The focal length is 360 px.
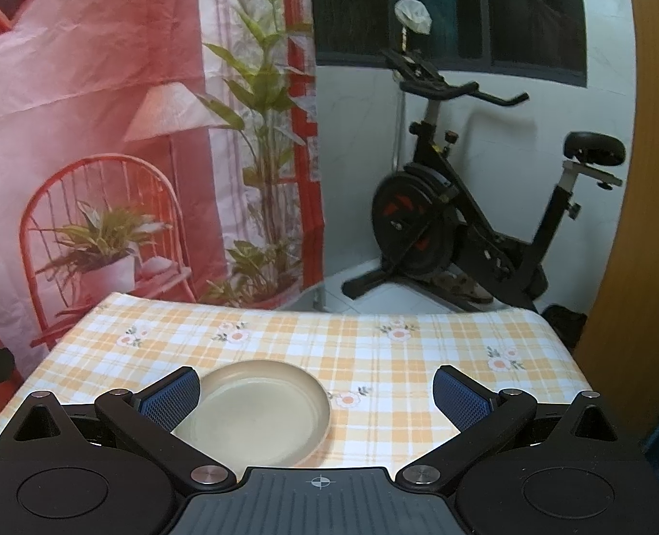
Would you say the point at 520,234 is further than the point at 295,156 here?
Yes

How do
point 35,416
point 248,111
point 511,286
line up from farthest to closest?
1. point 511,286
2. point 248,111
3. point 35,416

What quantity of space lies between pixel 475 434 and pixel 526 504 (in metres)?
0.025

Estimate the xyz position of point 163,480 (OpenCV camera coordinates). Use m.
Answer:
(-0.029, 0.037, 0.049)

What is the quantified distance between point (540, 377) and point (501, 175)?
3.686 feet

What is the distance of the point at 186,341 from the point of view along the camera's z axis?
570 mm

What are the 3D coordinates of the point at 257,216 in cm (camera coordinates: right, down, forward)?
(-20.7, -14.9, 101.9)

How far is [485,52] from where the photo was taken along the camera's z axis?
1301 mm

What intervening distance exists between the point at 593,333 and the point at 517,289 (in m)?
0.498

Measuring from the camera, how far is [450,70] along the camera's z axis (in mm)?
1441

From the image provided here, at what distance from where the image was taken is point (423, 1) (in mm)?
1460

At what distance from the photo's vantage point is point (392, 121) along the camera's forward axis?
164.8 centimetres

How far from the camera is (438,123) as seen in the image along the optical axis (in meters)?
1.379

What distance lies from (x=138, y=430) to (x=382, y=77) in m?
1.760

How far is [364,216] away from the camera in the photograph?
5.726 feet

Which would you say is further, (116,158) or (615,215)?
(615,215)

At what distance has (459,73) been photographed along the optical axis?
4.390ft
